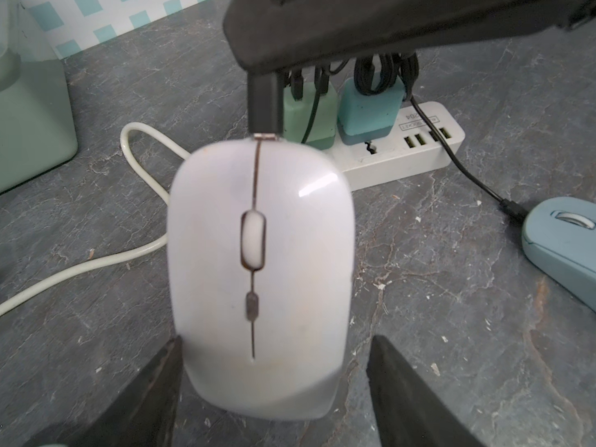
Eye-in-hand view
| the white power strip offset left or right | Right: 10.7 centimetres |
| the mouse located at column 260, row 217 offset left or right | Left: 0.4 centimetres |
